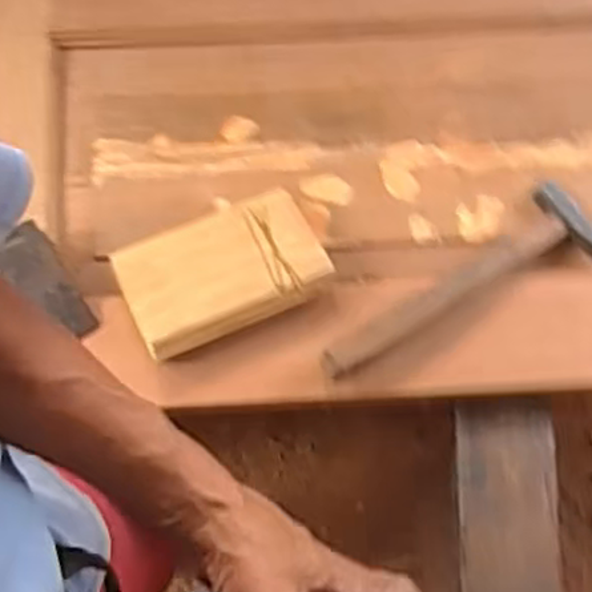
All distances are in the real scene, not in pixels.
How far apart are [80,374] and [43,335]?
30 millimetres

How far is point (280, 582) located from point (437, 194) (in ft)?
1.54

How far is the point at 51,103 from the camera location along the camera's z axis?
85.0 cm

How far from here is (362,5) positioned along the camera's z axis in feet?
2.98

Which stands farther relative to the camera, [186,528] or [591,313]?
[591,313]

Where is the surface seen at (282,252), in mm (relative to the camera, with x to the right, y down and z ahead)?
(-12, -38, 777)

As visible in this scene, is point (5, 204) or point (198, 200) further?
point (198, 200)

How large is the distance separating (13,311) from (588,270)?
54.0cm

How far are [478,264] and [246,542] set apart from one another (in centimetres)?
41.8

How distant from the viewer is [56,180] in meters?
0.82

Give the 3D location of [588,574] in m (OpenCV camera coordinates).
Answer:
(0.430, 0.411, 1.401)

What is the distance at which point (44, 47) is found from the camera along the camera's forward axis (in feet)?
2.81

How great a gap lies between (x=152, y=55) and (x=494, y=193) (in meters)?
0.35

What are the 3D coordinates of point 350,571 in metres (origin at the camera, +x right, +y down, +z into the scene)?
(0.030, 0.155, 0.521)

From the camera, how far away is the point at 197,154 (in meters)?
0.84

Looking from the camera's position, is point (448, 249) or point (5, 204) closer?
point (5, 204)

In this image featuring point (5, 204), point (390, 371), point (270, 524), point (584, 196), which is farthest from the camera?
point (584, 196)

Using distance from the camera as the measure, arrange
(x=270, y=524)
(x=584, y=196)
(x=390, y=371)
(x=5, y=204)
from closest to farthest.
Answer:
(x=5, y=204) → (x=270, y=524) → (x=390, y=371) → (x=584, y=196)

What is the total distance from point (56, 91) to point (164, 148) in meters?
0.12

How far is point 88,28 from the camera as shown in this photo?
34.12 inches

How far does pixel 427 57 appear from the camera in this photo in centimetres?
90.2

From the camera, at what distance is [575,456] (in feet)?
4.87

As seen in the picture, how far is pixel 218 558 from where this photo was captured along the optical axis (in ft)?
1.60
